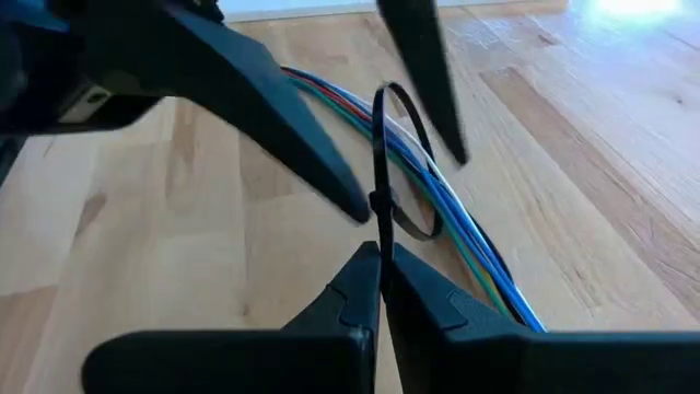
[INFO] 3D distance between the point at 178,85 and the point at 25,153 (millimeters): 220
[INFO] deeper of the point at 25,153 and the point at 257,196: point at 25,153
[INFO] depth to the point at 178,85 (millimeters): 92
